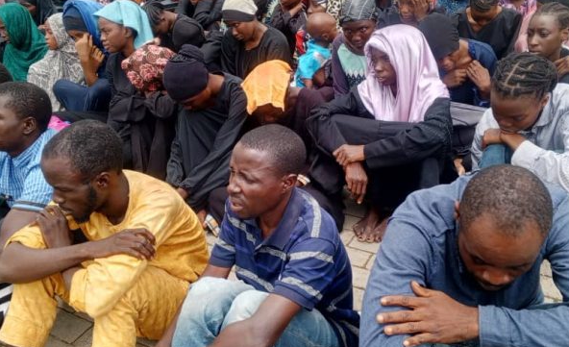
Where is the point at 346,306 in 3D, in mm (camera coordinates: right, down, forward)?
(256, 549, 2180)

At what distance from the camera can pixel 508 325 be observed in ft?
5.21

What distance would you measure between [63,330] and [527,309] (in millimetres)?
2217

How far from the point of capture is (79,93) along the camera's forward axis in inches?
166

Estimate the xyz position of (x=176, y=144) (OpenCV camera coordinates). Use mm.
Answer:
(-759, -202, 3683)

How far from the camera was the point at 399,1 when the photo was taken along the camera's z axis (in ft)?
13.6

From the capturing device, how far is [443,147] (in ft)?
9.88

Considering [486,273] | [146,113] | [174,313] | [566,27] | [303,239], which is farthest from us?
[146,113]

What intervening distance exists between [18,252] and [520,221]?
1795 millimetres

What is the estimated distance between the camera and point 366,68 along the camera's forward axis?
3.43m

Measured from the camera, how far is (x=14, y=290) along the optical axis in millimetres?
2101

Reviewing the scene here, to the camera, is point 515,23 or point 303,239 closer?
point 303,239

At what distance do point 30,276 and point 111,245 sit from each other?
1.14ft

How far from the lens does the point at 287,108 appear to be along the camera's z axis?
3.49m

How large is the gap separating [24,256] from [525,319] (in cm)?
179

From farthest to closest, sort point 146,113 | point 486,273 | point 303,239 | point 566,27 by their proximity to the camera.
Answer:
point 146,113, point 566,27, point 303,239, point 486,273

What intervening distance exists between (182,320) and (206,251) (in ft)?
2.38

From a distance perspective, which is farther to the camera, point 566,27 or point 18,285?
point 566,27

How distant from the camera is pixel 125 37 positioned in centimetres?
415

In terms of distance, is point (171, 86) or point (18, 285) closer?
point (18, 285)

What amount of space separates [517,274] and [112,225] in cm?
157

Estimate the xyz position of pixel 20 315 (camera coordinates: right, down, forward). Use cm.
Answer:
(-104, 56, 206)

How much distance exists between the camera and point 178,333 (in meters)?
1.88
